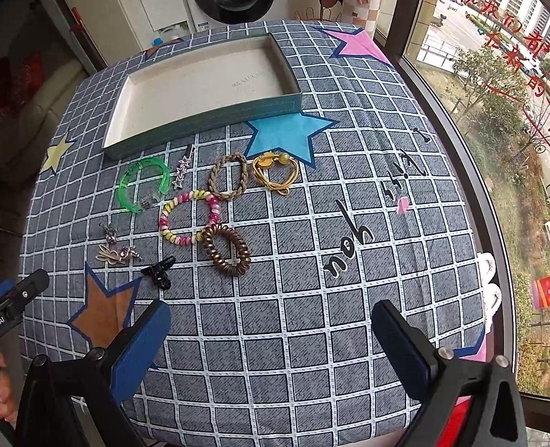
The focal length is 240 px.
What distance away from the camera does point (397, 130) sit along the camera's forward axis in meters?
0.289

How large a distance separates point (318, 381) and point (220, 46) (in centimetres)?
53.2

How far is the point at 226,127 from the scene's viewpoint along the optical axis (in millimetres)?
301

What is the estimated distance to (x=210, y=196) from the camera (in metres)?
0.258

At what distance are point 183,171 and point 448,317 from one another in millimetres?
364

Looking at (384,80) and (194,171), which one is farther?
(384,80)

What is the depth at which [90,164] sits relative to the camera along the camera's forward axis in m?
0.301

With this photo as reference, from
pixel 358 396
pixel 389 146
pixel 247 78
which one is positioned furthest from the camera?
pixel 247 78

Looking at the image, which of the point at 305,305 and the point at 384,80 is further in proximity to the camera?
the point at 384,80

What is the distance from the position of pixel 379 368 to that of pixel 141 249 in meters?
0.297

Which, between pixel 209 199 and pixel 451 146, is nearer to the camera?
pixel 209 199

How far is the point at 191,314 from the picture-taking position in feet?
0.731

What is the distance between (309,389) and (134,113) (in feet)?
1.540

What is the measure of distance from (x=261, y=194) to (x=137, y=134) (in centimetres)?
18.8

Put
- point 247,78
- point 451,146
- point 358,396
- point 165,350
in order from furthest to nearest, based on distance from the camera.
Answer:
1. point 451,146
2. point 247,78
3. point 165,350
4. point 358,396

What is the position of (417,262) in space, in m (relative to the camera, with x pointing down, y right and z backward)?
(0.042, 0.159, -0.229)

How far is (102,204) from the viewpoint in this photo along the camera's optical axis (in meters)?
0.271

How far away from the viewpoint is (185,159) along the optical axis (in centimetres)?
27.5

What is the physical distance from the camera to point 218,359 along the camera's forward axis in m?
0.207

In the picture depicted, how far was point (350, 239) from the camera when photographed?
242mm

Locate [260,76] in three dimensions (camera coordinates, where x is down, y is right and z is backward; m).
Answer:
(-0.237, -0.022, -0.331)

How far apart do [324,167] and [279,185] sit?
6.1cm

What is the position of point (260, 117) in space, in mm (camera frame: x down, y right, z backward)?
(-143, -19, -298)
